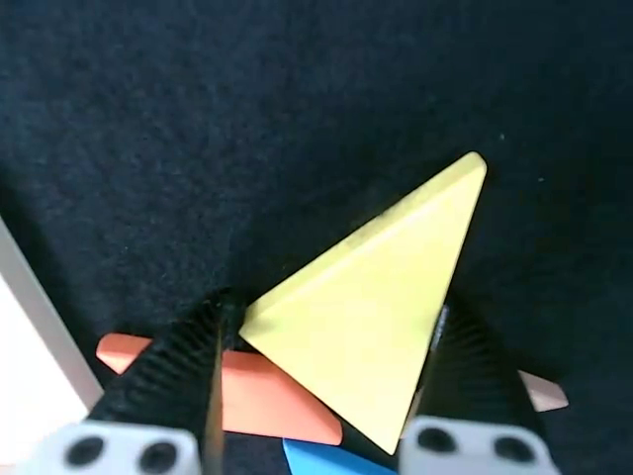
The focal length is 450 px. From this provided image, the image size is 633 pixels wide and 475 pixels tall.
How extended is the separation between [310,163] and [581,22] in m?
0.052

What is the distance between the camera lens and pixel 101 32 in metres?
0.079

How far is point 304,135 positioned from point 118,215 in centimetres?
4.5

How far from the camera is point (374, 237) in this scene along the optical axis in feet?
0.317

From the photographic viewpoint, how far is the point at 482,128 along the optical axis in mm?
86

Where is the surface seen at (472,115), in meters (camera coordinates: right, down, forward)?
(0.030, -0.022, 0.084)

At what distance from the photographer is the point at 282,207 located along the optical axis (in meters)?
0.096

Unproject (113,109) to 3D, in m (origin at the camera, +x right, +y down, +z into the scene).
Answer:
(-0.038, -0.023, 0.086)

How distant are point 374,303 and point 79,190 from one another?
70 mm

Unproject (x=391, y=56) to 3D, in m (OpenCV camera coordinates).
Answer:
(0.014, -0.030, 0.079)

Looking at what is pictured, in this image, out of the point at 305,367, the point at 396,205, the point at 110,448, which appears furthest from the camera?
the point at 305,367

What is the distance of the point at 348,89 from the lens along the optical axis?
0.270 ft

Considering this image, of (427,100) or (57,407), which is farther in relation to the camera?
(57,407)

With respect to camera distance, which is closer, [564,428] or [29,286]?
[29,286]

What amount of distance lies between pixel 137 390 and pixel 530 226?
0.087 m

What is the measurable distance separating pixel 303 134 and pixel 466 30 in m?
0.033

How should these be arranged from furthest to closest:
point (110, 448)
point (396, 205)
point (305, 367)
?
1. point (305, 367)
2. point (396, 205)
3. point (110, 448)

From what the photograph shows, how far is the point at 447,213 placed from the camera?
0.093 meters

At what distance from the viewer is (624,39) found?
0.249ft

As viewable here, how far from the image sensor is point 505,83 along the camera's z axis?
0.266 feet

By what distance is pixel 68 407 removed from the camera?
0.132 metres

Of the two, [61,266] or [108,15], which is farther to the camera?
[61,266]
